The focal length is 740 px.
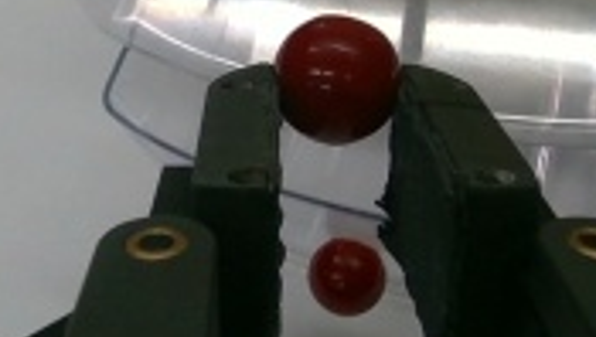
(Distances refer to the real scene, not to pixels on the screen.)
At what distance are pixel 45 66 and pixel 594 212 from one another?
7.22 inches

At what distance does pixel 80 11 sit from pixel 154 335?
0.767ft

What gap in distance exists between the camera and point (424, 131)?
3.49 inches

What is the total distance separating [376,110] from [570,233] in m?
0.040

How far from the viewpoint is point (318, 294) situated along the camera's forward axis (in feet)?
0.556

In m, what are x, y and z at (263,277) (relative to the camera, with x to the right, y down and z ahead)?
(-0.004, 0.011, 0.078)

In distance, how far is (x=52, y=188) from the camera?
22.9cm

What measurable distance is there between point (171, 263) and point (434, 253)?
0.030 meters

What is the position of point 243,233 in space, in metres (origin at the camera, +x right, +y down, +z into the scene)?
(-0.006, 0.006, 0.076)

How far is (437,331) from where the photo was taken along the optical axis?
0.082 metres

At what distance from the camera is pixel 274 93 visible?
0.099 m

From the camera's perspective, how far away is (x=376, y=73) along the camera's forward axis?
105 millimetres

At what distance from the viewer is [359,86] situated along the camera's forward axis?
0.104m

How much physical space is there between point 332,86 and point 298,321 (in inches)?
4.19

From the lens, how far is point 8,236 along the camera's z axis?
221 mm

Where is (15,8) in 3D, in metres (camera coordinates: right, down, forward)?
(-0.109, -0.061, 0.276)

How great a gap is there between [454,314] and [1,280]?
0.168 m

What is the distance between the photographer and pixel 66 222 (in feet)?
0.727
